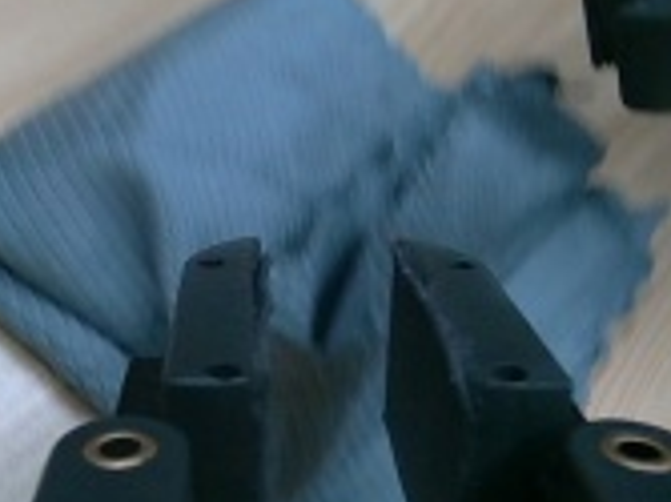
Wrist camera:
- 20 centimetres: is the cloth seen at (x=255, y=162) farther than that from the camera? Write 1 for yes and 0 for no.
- 0
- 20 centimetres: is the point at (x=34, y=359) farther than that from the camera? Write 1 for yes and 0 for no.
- 0
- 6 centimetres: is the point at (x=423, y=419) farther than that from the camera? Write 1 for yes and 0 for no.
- 1
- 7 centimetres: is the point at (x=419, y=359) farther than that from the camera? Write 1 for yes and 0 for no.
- 1
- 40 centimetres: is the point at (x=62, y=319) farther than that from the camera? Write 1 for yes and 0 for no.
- 0
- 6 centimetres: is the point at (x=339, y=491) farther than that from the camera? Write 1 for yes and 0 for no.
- 1
